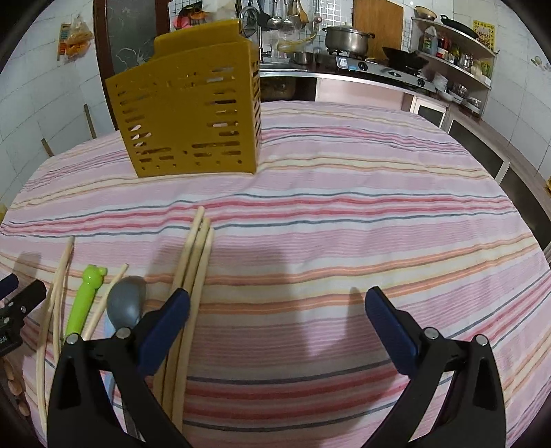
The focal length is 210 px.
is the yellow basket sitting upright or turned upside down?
the yellow basket is turned upside down.

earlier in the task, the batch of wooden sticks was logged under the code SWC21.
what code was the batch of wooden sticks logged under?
the wooden sticks were logged under SWC21.

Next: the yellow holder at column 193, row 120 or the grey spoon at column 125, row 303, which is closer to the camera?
grey spoon

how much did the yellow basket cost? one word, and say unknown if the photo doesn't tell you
unknown

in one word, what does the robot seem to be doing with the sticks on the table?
sorting

